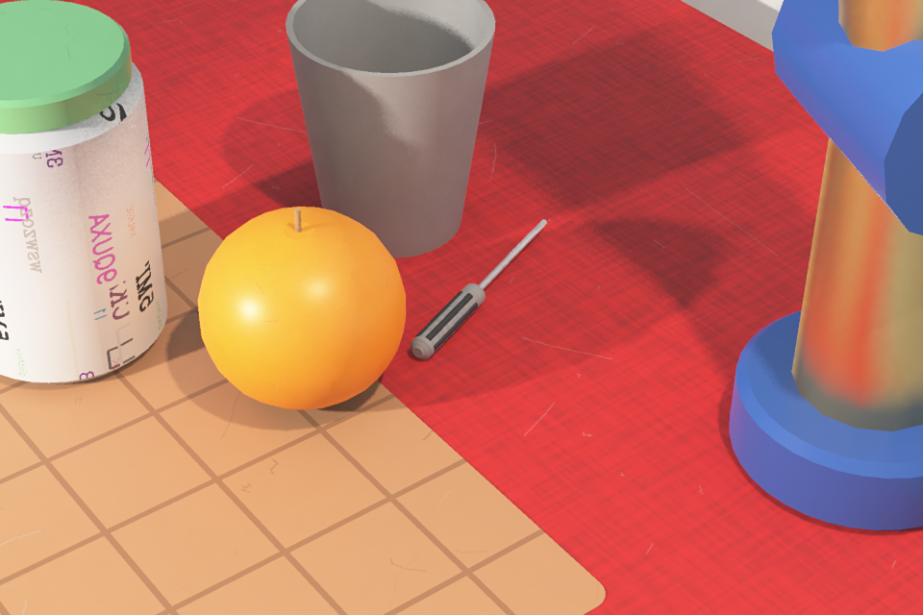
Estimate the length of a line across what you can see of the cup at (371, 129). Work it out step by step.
Real size ~ 7.5 cm
Edge pixels: (307, 129), (477, 129)
Size in the image = 477 - 307 = 170 px
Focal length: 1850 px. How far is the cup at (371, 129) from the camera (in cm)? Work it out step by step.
Depth = focal length * real size / size in the image = 1850 * 7.5 / 170 = 81.6 cm
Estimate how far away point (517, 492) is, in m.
0.72
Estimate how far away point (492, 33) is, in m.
0.80
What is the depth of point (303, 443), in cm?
74.4
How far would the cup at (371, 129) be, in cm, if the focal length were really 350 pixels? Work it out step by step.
Depth = focal length * real size / size in the image = 350 * 7.5 / 170 = 15.4 cm
